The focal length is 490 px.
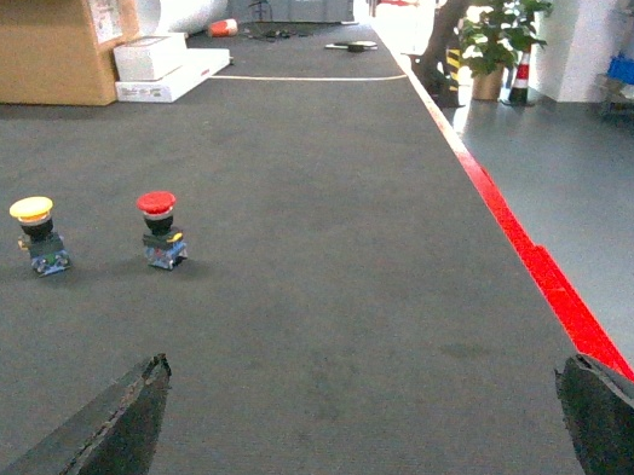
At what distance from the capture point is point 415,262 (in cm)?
55.6

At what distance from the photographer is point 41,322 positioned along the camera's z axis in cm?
44.8

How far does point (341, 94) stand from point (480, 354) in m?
0.98

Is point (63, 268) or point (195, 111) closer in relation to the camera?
point (63, 268)

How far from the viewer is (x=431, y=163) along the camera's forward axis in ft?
2.80

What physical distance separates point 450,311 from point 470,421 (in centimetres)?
13.7

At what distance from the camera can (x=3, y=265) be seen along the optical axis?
0.53m

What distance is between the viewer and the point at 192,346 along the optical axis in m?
0.42

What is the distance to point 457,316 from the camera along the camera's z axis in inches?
18.39

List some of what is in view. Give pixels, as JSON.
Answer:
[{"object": "potted plant", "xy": [499, 19]}]

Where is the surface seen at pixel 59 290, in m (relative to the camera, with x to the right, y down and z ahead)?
(-0.262, 0.055, 0.492)

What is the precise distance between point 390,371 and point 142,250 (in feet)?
1.07

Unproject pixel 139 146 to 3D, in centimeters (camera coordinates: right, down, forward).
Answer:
(-33.0, -16.8, 91.2)

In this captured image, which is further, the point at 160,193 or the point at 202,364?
the point at 160,193

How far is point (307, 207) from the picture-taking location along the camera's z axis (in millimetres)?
687

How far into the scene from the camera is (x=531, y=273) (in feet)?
1.77

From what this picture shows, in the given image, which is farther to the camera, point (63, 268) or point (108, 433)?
point (63, 268)

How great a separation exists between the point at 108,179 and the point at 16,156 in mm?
223
